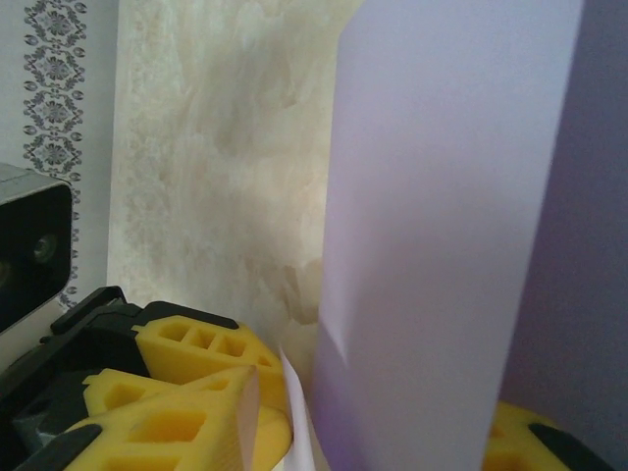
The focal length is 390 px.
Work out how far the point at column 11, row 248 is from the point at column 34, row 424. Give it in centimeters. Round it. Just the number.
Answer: 5
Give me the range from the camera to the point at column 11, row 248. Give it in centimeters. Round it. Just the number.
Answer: 11
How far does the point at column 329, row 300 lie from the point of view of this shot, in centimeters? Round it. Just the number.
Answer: 13
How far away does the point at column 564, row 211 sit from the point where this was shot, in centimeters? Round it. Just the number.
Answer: 7
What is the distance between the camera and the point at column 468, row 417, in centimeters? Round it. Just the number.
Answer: 7
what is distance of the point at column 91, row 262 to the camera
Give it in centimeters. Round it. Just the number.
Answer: 61
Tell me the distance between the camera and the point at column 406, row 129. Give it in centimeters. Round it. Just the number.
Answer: 10
